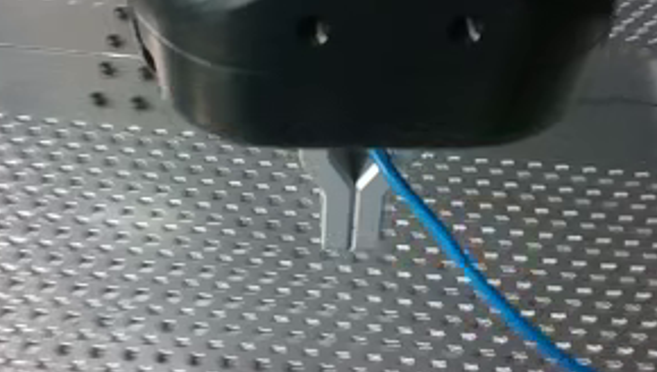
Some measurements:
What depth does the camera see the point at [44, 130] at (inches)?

19.7 inches

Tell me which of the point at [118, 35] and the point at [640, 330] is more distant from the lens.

the point at [118, 35]

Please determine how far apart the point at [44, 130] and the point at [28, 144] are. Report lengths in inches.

0.6 inches

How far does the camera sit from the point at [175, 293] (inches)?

17.4 inches

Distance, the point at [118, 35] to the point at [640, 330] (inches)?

17.4 inches

